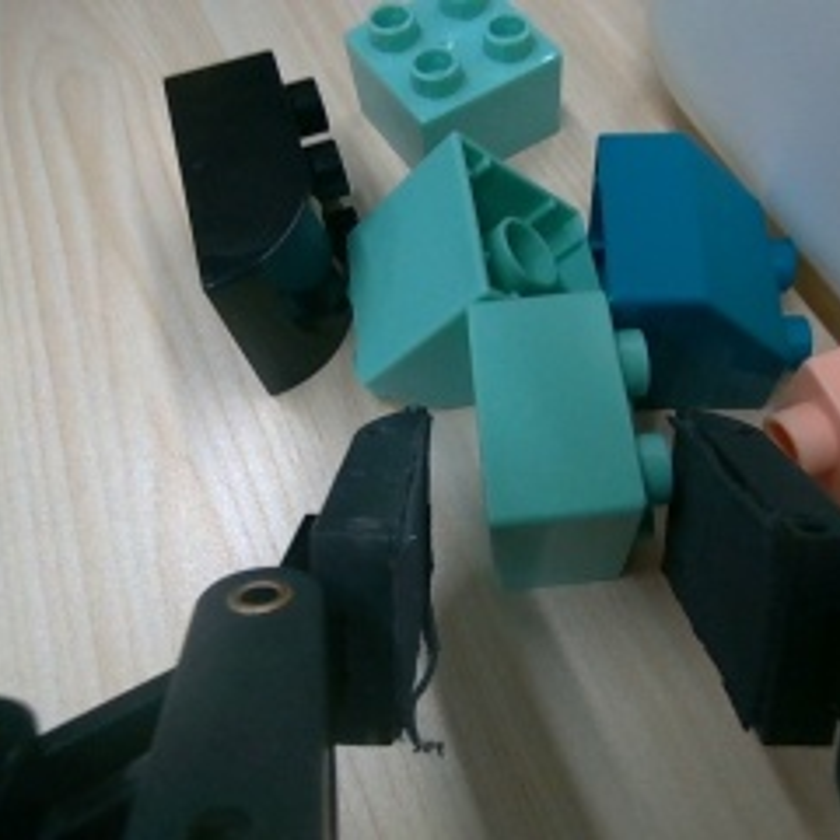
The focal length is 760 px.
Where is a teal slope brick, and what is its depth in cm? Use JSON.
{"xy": [421, 295], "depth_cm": 11.4}
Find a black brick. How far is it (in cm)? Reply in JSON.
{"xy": [253, 211], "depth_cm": 11.3}
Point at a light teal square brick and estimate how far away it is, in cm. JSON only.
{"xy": [456, 71], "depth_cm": 13.8}
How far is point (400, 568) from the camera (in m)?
0.075
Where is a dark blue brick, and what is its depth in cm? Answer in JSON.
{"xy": [680, 264], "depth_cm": 10.6}
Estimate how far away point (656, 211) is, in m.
0.110
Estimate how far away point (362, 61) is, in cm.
14.8
